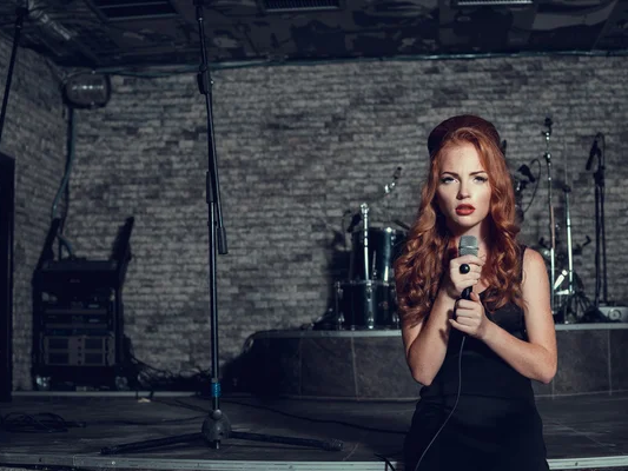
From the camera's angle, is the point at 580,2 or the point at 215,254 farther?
the point at 580,2

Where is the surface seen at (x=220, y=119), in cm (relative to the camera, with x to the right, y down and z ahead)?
(-96, -120, 828)

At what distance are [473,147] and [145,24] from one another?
226 inches

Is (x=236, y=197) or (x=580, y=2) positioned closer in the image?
(x=580, y=2)

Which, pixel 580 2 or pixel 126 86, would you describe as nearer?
pixel 580 2

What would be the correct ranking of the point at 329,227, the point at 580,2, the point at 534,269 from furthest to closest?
the point at 329,227 > the point at 580,2 > the point at 534,269

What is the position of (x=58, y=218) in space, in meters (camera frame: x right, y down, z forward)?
(-2.55, -0.17, 8.00)

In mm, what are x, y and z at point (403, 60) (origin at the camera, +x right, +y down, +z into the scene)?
(907, -1773, 8162)

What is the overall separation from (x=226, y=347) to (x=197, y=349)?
30 centimetres

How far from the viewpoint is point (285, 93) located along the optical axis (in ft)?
27.0

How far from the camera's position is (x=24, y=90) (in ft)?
24.6

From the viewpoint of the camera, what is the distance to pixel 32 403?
6.45 m

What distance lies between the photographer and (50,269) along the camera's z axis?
294 inches

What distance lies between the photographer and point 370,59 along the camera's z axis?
817cm

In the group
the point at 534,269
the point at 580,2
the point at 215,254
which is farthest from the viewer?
the point at 580,2

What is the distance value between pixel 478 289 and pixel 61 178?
6947 millimetres

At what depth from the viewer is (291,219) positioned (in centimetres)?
811

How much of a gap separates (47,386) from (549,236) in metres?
5.05

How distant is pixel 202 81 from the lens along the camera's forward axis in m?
3.50

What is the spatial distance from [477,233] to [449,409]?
0.46 metres

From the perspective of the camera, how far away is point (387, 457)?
308cm

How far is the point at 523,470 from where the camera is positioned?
6.37 feet

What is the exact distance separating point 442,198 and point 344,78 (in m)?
6.38
